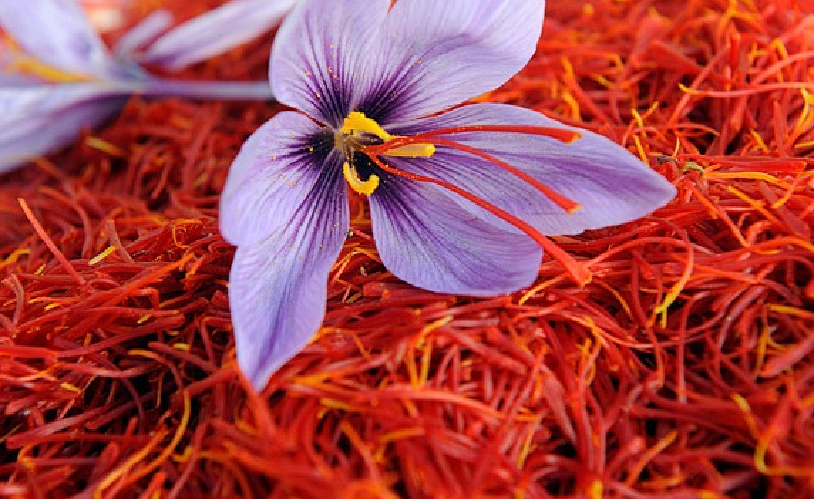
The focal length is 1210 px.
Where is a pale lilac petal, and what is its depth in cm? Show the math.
Pixel: (542, 161)
Edges: (392, 130), (668, 201)
Span in pixels = sqrt((668 - 392)^2 + (201 - 130)^2) = 285 px
True span: about 3.2 cm
Distance from the camera = focal length * true span / span in pixels = 1210 * 3.2 / 285 = 13.6 cm
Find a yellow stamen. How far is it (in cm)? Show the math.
Pixel: (46, 71)
Edges: (12, 63), (88, 80)
Span in pixels = sqrt((88 - 12)^2 + (80 - 63)^2) = 78 px
True span: about 1.2 cm
Distance from the camera = focal length * true span / span in pixels = 1210 * 1.2 / 78 = 18.6 cm
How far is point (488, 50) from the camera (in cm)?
13.9
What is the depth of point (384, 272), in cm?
14.0
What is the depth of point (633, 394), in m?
0.130
